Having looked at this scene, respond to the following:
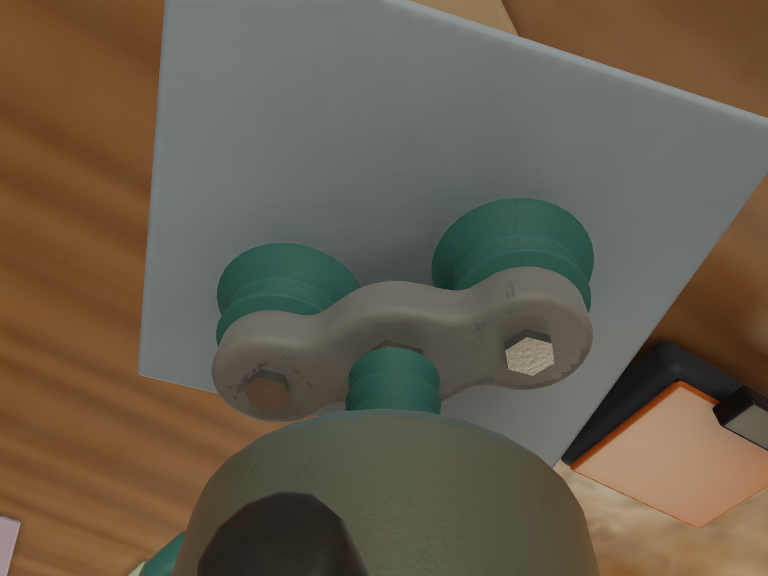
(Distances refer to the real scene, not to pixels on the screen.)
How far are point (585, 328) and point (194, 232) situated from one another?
0.078 m

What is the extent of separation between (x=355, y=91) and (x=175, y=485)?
427 millimetres

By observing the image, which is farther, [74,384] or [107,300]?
[74,384]

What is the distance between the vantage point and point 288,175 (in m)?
0.117

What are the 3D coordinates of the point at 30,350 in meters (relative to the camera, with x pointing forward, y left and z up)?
(0.389, 0.222, -0.039)

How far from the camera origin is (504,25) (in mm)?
261

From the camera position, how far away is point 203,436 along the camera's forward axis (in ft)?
1.408

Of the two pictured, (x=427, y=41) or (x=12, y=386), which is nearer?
(x=427, y=41)

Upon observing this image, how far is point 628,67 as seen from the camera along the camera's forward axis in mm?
272

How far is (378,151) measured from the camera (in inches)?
4.47

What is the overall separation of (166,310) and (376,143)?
0.062 meters

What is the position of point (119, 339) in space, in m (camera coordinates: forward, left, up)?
(0.380, 0.163, -0.032)

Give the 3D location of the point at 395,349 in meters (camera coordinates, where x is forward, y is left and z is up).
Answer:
(0.104, -0.002, -0.010)

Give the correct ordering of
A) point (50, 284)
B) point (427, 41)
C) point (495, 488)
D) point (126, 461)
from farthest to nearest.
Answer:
point (126, 461) > point (50, 284) > point (427, 41) > point (495, 488)

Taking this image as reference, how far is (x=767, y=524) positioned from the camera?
0.458m

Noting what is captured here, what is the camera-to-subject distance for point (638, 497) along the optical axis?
391 millimetres

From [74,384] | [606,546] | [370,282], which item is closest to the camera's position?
[370,282]

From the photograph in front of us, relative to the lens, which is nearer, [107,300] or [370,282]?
[370,282]

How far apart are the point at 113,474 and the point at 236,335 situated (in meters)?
0.409

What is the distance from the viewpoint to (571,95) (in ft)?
0.347

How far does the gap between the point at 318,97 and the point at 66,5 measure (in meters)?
0.222

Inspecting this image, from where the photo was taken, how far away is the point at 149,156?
307 millimetres

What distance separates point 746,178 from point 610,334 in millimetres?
41
